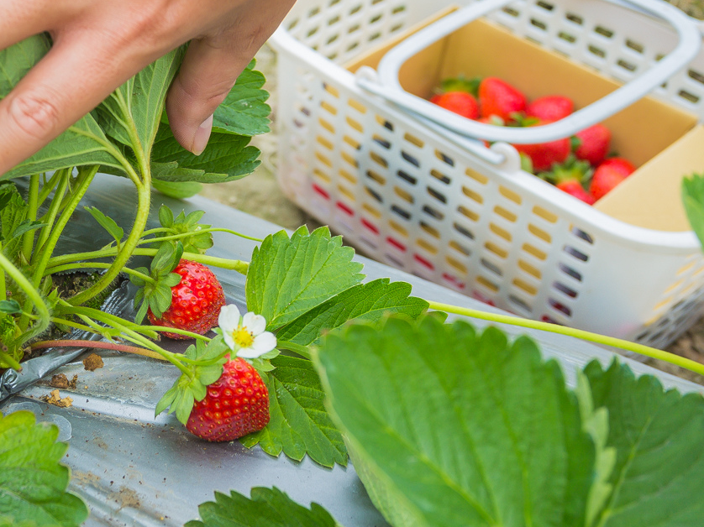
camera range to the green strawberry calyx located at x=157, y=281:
0.387 m
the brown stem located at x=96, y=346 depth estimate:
0.370 m
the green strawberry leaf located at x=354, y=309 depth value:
0.364 m
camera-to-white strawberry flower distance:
0.332 m
